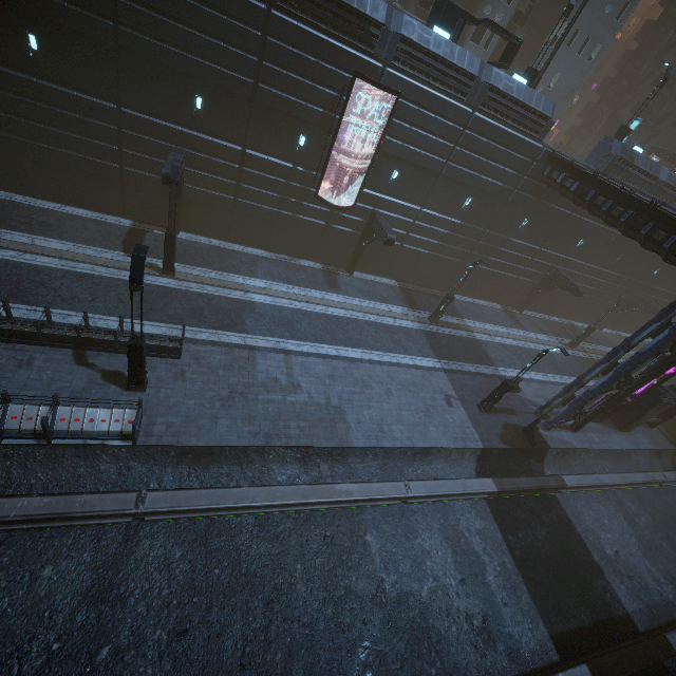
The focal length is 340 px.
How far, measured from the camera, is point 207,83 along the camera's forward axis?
1662 cm

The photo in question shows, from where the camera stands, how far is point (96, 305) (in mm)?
14906

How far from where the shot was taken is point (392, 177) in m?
21.5

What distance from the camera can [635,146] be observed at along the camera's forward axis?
2527 centimetres

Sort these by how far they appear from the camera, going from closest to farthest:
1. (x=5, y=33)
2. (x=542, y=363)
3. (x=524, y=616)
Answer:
(x=524, y=616), (x=5, y=33), (x=542, y=363)

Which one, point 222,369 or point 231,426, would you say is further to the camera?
point 222,369

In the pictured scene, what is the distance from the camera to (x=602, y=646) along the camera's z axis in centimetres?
1334

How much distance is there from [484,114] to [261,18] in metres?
13.2

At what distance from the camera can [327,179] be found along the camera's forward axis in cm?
2070

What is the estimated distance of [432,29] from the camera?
18172mm

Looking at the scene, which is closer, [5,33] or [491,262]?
[5,33]

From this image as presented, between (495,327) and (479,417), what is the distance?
1162cm

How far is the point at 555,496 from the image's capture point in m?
18.2

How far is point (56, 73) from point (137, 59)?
3675 millimetres

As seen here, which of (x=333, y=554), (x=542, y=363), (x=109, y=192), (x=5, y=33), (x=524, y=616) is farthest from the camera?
(x=542, y=363)

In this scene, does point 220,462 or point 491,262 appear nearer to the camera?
point 220,462

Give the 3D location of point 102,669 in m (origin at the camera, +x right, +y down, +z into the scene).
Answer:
(-5.86, 8.25, 8.42)

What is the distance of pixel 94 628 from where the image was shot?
8.84 metres

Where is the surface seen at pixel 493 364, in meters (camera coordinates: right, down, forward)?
(10.85, 1.88, 23.55)

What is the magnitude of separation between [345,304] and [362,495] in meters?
12.2

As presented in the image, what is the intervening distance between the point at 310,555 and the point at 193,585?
12.4 feet

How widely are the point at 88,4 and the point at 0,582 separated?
20859mm

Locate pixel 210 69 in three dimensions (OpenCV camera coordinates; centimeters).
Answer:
(-606, -1280, 1609)
